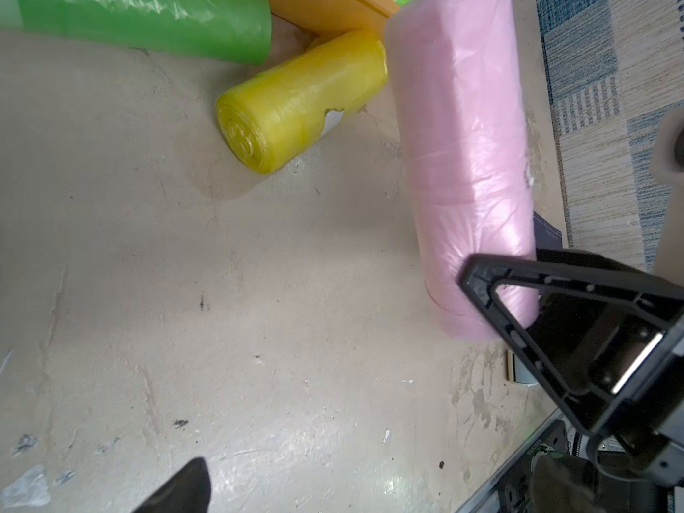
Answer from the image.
1. Is it accurate to tell a viewer of this photo that the pink roll at <449, 36> sits on the left side of the green plastic roll at <219, 28>?
no
2. In standard image pixel coordinates, would the check x(the green plastic roll at <219, 28>) > x(the pink roll at <449, 36>) pass?
no
